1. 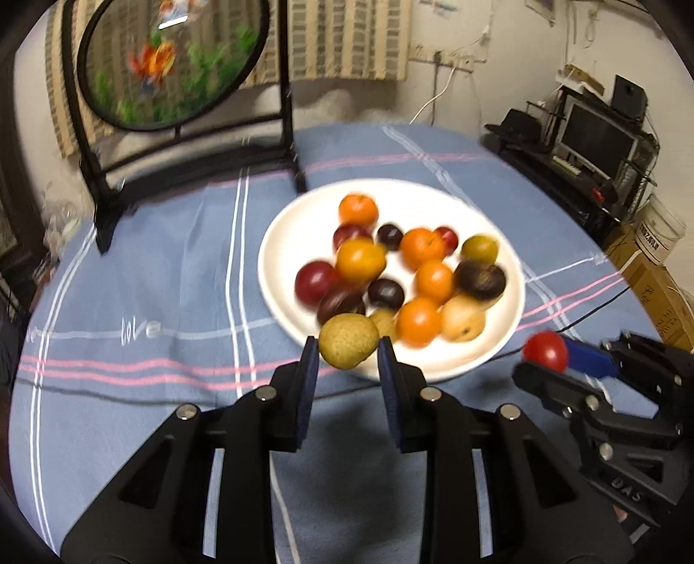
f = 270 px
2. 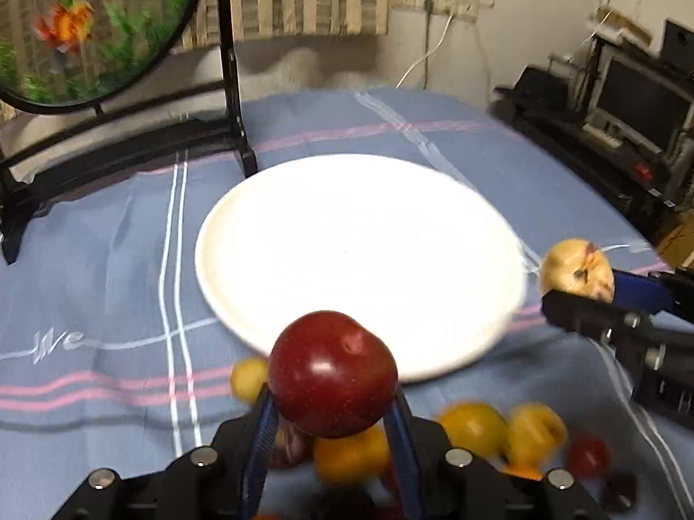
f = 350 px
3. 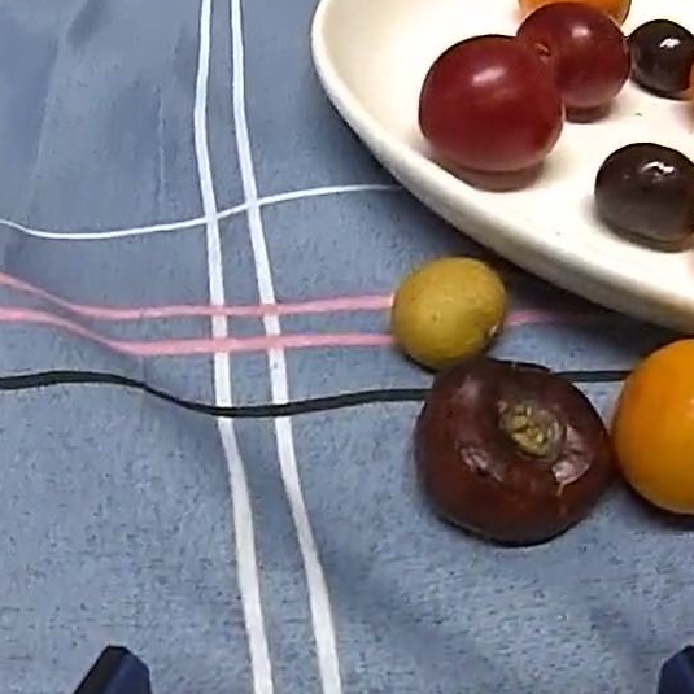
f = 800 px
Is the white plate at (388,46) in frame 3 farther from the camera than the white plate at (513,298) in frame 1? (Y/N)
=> Y
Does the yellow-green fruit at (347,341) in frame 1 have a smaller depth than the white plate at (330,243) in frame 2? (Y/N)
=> Y
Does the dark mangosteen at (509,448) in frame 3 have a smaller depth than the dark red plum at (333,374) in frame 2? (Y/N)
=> N
